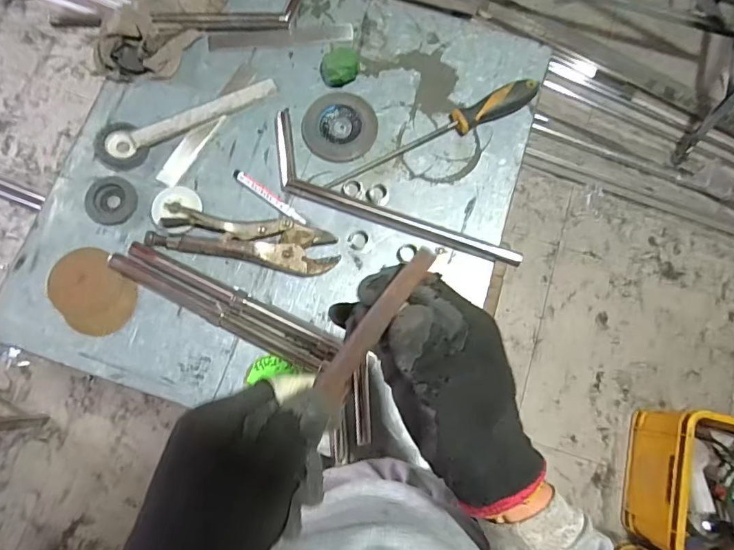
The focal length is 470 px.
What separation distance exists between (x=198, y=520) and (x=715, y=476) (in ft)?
5.139

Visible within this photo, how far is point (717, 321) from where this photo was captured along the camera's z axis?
1494 millimetres

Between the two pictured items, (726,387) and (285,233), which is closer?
(285,233)

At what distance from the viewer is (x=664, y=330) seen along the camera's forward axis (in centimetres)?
148.1

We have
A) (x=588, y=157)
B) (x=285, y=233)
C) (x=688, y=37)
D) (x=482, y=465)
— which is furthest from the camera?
(x=688, y=37)

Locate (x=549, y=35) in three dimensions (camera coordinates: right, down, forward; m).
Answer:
(0.694, -0.911, 1.790)

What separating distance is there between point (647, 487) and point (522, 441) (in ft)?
4.118

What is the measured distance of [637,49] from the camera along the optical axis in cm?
173.7

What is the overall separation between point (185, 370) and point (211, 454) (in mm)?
314

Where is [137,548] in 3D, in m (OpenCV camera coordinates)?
(-0.121, 0.145, 0.252)

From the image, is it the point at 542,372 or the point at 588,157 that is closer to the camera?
the point at 542,372

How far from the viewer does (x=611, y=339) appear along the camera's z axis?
1.458 meters

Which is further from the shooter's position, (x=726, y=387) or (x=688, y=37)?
(x=688, y=37)

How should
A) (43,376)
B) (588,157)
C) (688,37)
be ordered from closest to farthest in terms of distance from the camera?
(43,376) < (588,157) < (688,37)

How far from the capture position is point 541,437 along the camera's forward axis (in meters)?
1.395

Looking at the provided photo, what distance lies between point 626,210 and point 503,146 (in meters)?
1.167

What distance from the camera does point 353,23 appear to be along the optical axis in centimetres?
65.9

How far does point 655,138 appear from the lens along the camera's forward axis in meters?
1.646

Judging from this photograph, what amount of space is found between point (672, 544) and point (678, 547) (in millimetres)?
13

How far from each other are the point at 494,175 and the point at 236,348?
0.387m

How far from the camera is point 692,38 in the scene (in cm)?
176.1

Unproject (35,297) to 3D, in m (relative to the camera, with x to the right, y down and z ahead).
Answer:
(-0.387, 0.026, 0.562)

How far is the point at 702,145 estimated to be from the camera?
5.174 feet
